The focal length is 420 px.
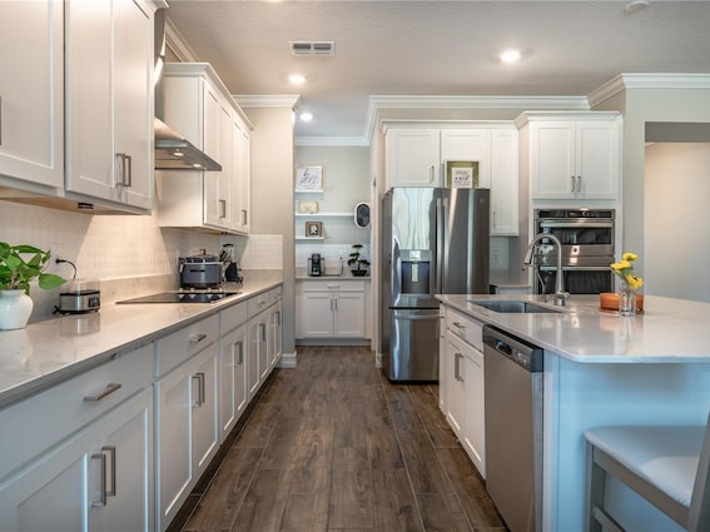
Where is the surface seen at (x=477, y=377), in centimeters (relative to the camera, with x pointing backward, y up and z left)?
(-208, -55, -60)

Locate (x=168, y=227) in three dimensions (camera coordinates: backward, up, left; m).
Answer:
(-3.02, 0.28, 1.34)

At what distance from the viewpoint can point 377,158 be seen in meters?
4.69

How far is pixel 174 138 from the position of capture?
224 cm

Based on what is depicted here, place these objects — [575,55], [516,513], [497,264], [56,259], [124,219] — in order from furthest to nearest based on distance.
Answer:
1. [497,264]
2. [575,55]
3. [124,219]
4. [56,259]
5. [516,513]

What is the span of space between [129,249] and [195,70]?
132 cm

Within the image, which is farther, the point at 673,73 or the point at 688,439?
the point at 673,73

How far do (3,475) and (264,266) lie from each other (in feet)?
11.9

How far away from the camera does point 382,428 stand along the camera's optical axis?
2.86 m

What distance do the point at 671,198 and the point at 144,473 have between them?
7092 mm

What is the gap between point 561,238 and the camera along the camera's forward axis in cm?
407

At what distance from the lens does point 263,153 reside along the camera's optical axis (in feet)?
14.5

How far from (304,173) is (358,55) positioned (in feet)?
8.16

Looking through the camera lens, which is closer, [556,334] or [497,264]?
[556,334]

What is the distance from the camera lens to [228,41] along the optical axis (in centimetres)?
325

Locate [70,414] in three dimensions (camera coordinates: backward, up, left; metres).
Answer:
(-1.01, -0.36, 0.69)

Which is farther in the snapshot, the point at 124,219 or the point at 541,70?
the point at 541,70

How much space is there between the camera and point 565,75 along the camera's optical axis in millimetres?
3945

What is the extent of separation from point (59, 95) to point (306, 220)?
449cm

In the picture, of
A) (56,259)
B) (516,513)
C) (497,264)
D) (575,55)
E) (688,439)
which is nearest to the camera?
(688,439)

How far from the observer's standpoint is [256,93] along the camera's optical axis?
431 cm

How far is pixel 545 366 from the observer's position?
4.59ft

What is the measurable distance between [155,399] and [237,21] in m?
2.65
